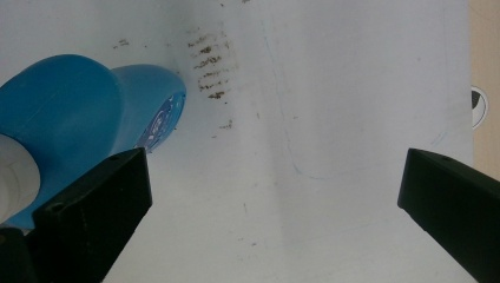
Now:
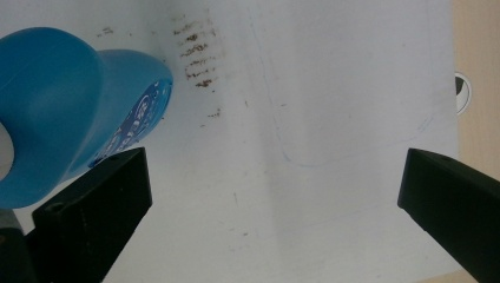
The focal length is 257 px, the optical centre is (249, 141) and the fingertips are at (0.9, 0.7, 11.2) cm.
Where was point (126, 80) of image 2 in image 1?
[144, 99]
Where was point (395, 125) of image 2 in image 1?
[408, 139]
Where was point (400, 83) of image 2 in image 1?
[414, 97]
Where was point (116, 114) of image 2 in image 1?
[133, 134]
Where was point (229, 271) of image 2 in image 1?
[237, 280]
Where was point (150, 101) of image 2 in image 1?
[164, 116]
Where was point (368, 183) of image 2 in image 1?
[378, 197]
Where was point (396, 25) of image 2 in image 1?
[412, 39]
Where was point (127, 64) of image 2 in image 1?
[145, 82]
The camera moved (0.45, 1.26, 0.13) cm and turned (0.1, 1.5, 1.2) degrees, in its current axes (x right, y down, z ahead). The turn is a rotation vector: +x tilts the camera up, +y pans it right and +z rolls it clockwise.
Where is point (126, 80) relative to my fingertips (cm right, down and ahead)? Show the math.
In image 1: (144, 99)
Lens distortion: small
Without the rotation = (144, 99) rotated by (-0.1, -1.5, -1.2) degrees = (135, 101)
Disparity in y = 101 − 80 = 21 px
Pixels from centre = 101 − 141 = -40 px
Depth = (focal length × move down − pixels from centre × move ahead) / disparity = (257 × 1.26 − (-40) × 0.13) / 21 = (323.82 − (-5.2)) / 21 = 329.02 / 21 = 15.7 cm
Right of the camera = (x − centre x) × depth / focal length = (126 − 249) × 15.7 / 257 = -7.5 cm
Down from the camera = (y − centre y) × depth / focal length = (80 − 141) × 15.7 / 257 = -3.7 cm
Offset = (right, down, depth) − fingertips = (-7.5, -3.7, 15.7) − (0.9, 0.7, 11.2) = (-8.4, -4.4, 4.5) cm
Between the fingers? no
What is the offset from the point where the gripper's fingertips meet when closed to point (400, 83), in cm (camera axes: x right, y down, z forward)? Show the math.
In image 1: (414, 97)
Lens distortion: small
Without the rotation = (414, 97) rotated by (-0.1, -1.5, -1.2) degrees = (404, 95)
Disparity in y = 95 − 83 = 12 px
Pixels from centre = 95 − 141 = -46 px
Depth = (focal length × move down − pixels from centre × move ahead) / disparity = (257 × 1.26 − (-46) × 0.13) / 12 = (323.82 − (-5.98)) / 12 = 329.8 / 12 = 27.5 cm
Right of the camera ≈ 16.3 cm
Down from the camera ≈ -6.3 cm
Offset = (right, down, depth) − fingertips = (16.3, -6.3, 27.5) − (0.9, 0.7, 11.2) = (15.4, -7.0, 16.3) cm
Between the fingers? no
